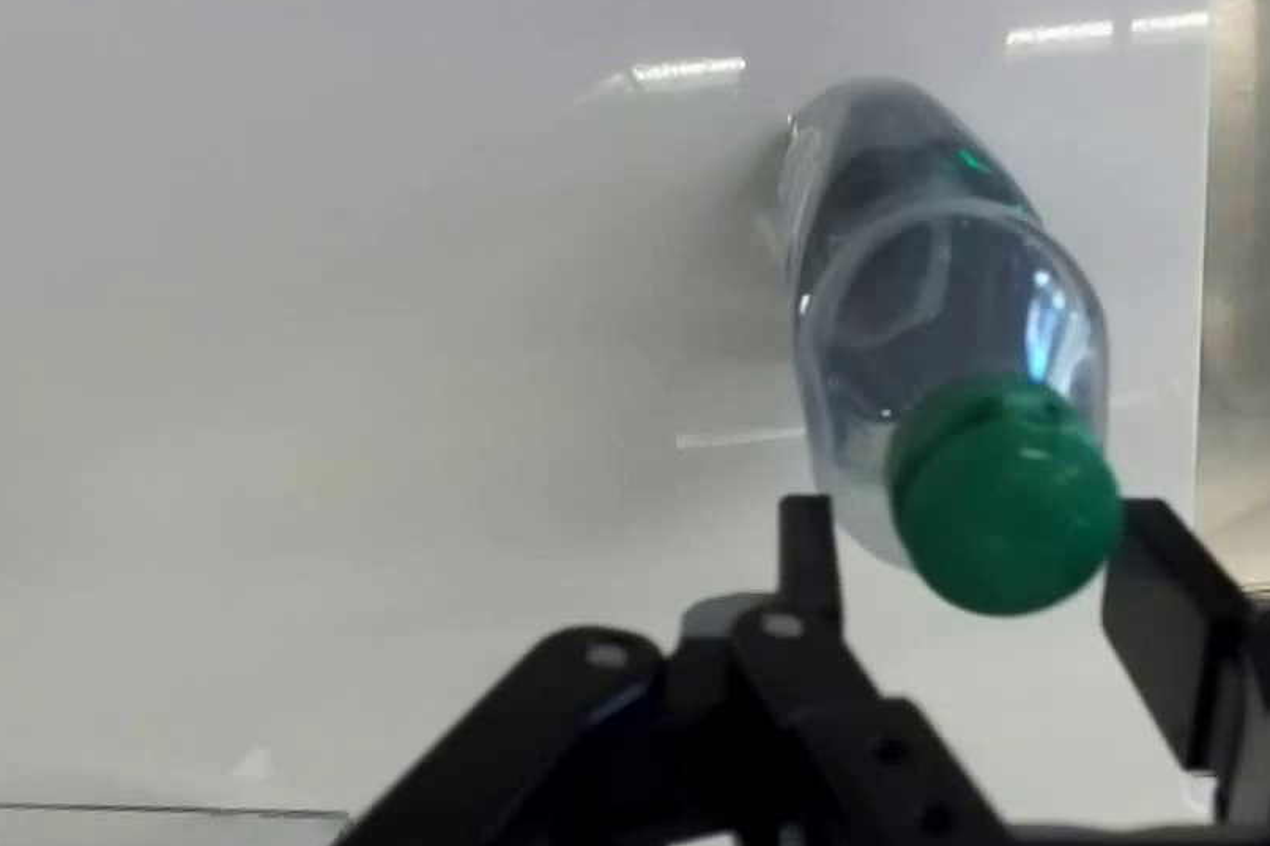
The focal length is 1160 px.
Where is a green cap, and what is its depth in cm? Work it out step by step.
Location: (1007, 509)
Edges: (955, 384), (1048, 606)
Size in the image = √((1048 - 955)² + (606 - 384)²) = 241 px
Physical size ≈ 3.2 cm
Distance from the camera = focal length · physical size / size in the image = 1160 · 3.2 / 241 = 15.4 cm
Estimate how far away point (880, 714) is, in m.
0.102
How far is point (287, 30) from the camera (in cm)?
33.7
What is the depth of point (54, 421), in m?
0.379
